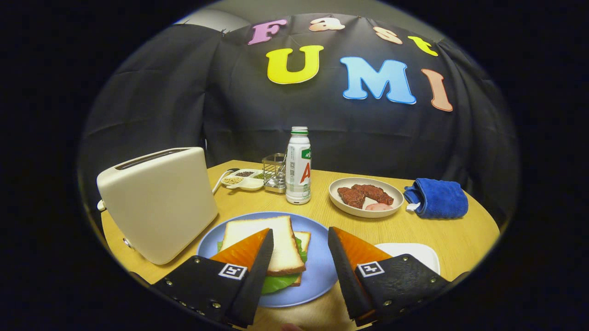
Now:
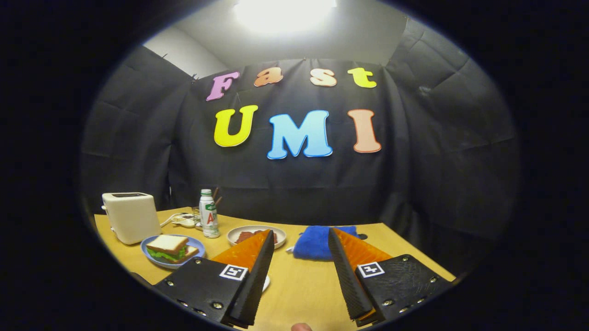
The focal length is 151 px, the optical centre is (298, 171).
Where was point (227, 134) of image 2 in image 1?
[286, 71]
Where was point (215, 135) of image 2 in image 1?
[269, 73]
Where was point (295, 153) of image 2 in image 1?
[377, 96]
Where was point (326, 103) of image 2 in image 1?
[399, 57]
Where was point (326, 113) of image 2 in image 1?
[403, 64]
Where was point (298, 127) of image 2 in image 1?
[377, 71]
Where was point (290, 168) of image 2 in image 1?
[371, 111]
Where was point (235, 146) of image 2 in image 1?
[299, 84]
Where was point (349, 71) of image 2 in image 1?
[410, 37]
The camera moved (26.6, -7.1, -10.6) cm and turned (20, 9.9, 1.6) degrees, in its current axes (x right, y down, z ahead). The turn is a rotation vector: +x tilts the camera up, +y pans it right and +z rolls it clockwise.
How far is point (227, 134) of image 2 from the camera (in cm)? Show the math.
Same point in image 1: (286, 71)
Lens distortion: too large to triangulate
Estimated depth ≈ 86.2 cm
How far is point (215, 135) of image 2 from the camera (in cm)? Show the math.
Same point in image 1: (269, 73)
Lens distortion: too large to triangulate
Estimated depth ≈ 86.8 cm
